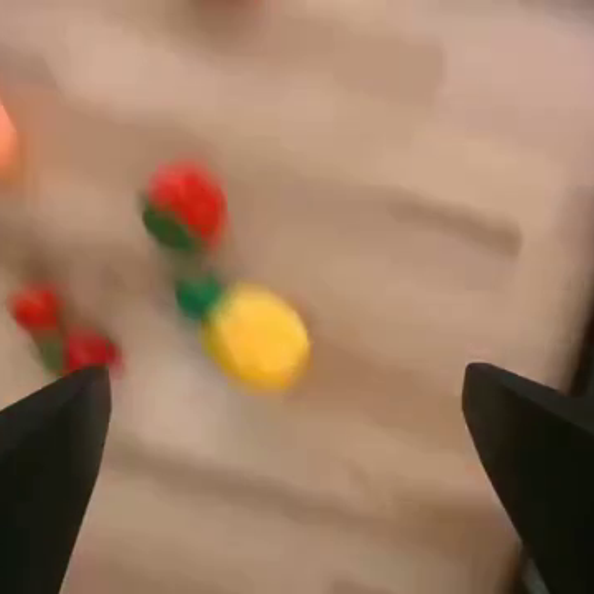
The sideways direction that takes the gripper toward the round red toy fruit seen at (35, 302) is left.
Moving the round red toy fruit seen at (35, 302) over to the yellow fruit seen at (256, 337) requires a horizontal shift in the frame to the right.
